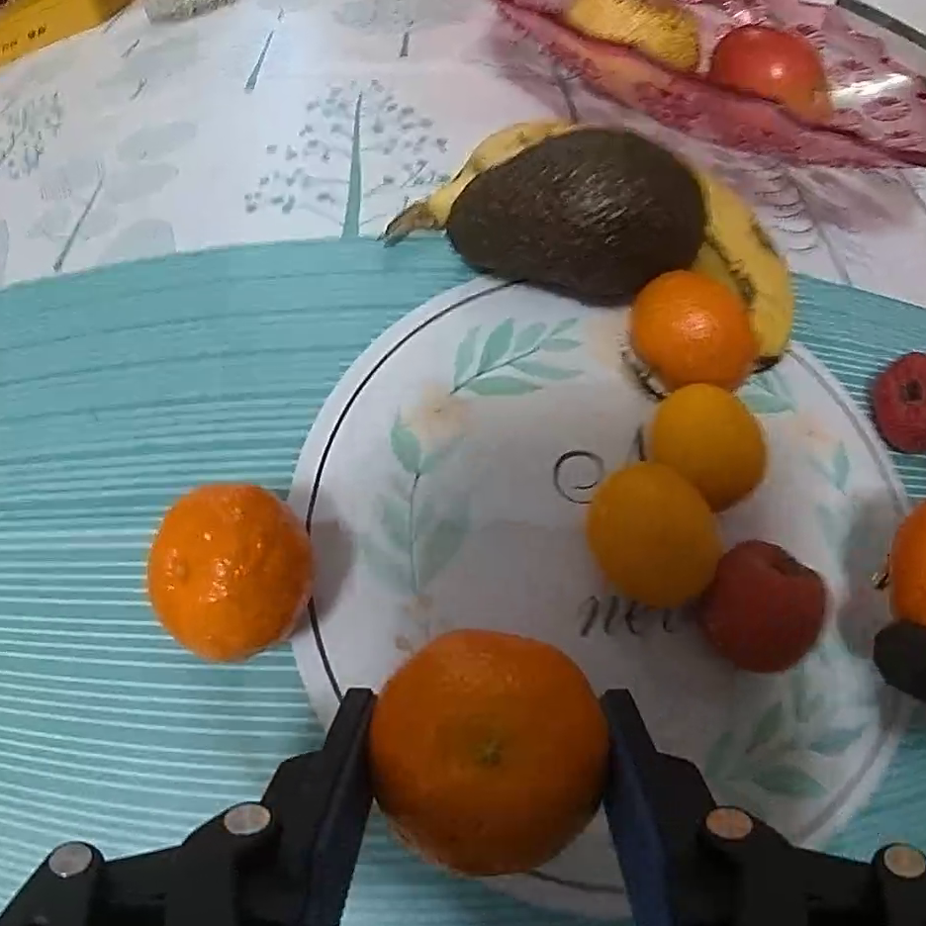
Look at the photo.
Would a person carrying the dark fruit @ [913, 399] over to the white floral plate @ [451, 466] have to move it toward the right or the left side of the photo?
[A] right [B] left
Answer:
B
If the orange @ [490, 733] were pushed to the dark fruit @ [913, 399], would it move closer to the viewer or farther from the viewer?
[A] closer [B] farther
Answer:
B
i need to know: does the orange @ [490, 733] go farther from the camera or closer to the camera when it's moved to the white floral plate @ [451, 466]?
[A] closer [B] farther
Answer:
B
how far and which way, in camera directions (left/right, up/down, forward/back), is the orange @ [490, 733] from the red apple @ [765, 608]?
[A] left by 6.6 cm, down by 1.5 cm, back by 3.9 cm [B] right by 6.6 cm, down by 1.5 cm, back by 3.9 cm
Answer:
A
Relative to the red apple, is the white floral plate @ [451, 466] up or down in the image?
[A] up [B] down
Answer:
A
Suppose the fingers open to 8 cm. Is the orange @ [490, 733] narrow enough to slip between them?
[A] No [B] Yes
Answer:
B
